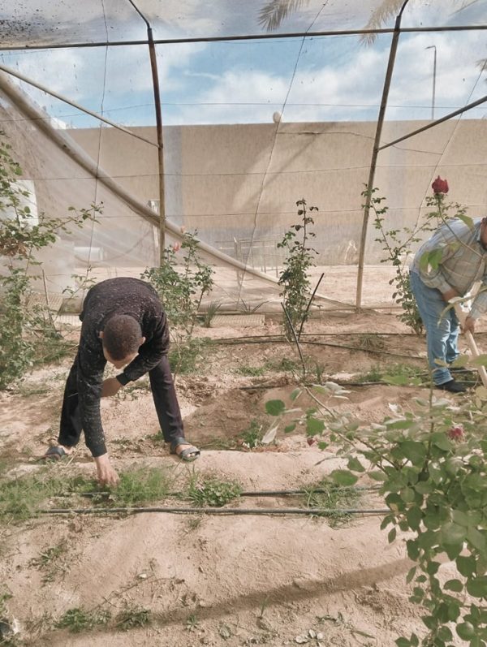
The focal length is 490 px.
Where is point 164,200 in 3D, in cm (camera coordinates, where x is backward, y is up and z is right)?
(-625, 158, -102)

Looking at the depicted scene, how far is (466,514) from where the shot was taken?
107 cm

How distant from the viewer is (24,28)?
15.3ft

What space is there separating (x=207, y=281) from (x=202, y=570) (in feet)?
10.9

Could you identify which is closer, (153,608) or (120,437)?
(153,608)

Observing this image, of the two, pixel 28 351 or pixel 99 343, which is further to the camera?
pixel 28 351

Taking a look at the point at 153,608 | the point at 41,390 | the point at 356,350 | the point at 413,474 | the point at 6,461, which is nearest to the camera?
the point at 413,474

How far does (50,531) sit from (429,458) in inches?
80.2

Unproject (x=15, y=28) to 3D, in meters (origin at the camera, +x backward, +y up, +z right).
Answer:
(-4.66, 2.83, -2.19)

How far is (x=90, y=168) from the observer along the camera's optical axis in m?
6.02

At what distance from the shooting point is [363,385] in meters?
4.27

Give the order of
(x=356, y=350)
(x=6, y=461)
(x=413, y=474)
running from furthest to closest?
(x=356, y=350) > (x=6, y=461) > (x=413, y=474)

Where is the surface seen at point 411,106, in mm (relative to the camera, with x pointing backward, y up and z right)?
(-5984, 2666, 2072)

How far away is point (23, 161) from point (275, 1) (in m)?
3.28

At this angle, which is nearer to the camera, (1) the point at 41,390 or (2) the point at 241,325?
(1) the point at 41,390

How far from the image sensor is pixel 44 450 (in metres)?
3.35

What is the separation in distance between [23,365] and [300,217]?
398 centimetres

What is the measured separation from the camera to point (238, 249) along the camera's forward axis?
668 centimetres

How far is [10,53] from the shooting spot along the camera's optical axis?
5.24 metres

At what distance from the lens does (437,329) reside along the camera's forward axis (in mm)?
3631

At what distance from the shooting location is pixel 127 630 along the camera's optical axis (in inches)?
75.4

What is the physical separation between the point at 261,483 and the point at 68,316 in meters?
4.51

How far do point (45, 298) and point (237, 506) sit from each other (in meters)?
4.06
